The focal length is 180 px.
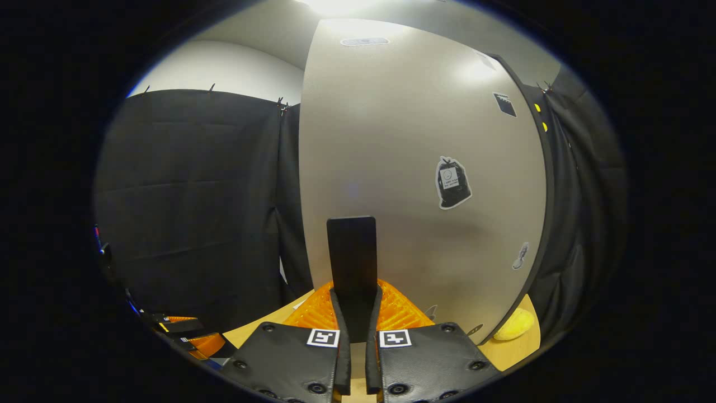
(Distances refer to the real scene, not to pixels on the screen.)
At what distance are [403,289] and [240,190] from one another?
544 mm

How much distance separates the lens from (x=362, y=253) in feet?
0.346

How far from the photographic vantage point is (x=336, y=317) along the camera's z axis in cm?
8.1

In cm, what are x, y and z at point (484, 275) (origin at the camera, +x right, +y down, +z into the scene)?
(12.0, 7.5, 12.6)

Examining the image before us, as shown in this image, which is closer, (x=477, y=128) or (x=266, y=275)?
(x=477, y=128)

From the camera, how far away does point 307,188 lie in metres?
0.147

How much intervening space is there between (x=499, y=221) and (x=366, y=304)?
5.28 inches

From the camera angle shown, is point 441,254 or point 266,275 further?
point 266,275

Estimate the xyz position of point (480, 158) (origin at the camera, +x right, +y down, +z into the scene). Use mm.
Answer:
(102, -45, 118)

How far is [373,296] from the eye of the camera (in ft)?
0.348

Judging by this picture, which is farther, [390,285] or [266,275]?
[266,275]

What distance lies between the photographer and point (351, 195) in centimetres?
14.1

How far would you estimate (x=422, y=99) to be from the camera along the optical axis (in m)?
0.121

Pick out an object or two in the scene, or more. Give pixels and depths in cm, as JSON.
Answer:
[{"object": "handle", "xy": [352, 252], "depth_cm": 10.5}]

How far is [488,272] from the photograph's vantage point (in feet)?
0.411

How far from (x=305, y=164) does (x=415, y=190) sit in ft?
0.312

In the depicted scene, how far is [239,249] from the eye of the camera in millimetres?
468

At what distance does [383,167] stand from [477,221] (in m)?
0.094
